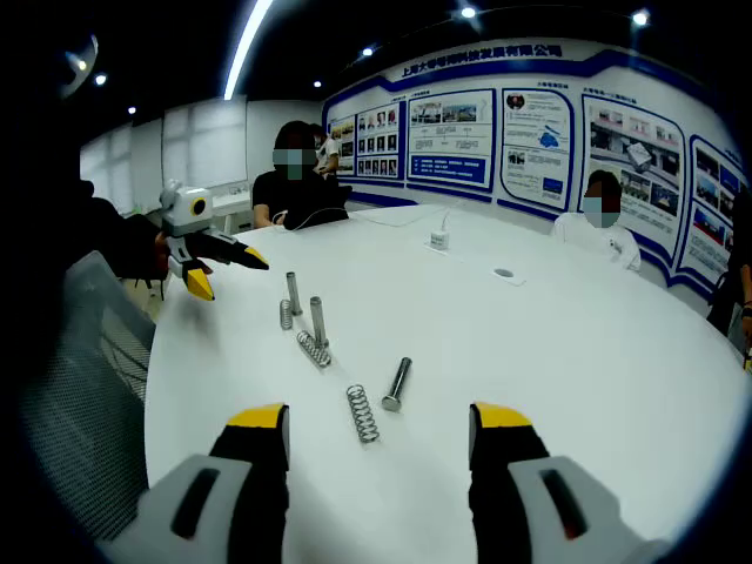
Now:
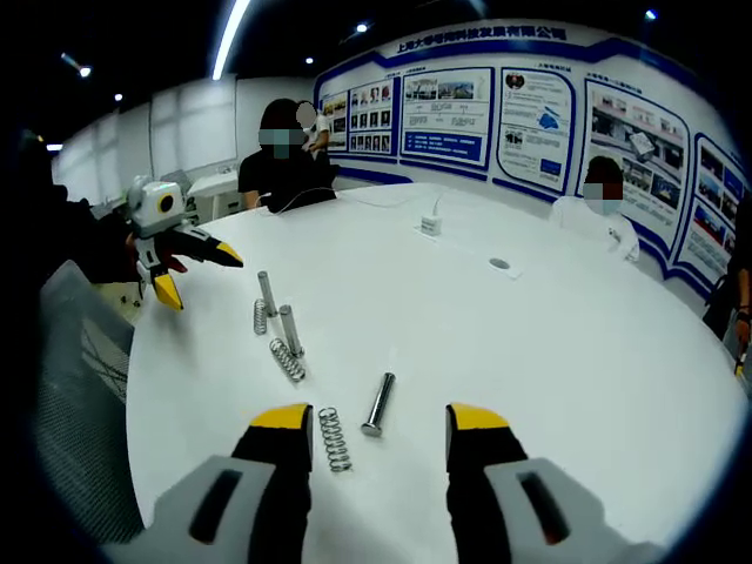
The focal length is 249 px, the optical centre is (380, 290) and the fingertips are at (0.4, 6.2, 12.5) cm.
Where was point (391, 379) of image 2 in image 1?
[409, 363]
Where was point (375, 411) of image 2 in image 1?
[397, 387]
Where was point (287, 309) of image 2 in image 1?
[316, 300]
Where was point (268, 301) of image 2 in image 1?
[294, 301]
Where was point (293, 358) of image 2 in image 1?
[319, 348]
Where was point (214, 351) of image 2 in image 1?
[240, 342]
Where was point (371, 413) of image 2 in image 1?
[394, 388]
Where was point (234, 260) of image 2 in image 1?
[260, 263]
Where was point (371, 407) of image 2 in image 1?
[392, 384]
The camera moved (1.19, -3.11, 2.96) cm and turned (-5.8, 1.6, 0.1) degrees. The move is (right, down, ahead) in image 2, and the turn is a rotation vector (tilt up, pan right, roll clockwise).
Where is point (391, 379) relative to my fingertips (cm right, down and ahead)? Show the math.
In image 1: (409, 363)
Lens distortion: small
With the camera's turn undone = (409, 363) rotated by (5.8, -1.6, -0.1) degrees = (401, 336)
Disparity in y = 336 − 379 = -43 px
Pixels from centre = 336 − 290 = 46 px
Depth = (focal length × move down − pixels from centre × move ahead) ÷ disparity = (249 × (-3.11) − 46 × 2.96) ÷ (-43) = (-774.39 − 136.16) ÷ (-43) = -910.55 ÷ (-43) = 21.2 cm
Right of the camera ≈ 1.0 cm
Down from the camera ≈ 7.9 cm
Offset = (right, down, depth) − fingertips = (1.0, 7.9, 21.2) − (0.4, 6.2, 12.5) = (0.6, 1.7, 8.7) cm
Would closing now pinch that exact spot? no
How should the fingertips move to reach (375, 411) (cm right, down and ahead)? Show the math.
In image 1: (397, 387)
Lens distortion: too large to triangulate
Estimated depth ≈ 17.6 cm
Right of the camera ≈ -0.4 cm
Down from the camera ≈ 9.4 cm
Offset = (right, down, depth) − fingertips = (-0.4, 9.4, 17.6) − (0.4, 6.2, 12.5) = (-0.8, 3.2, 5.1) cm
Would closing now pinch that exact spot? no
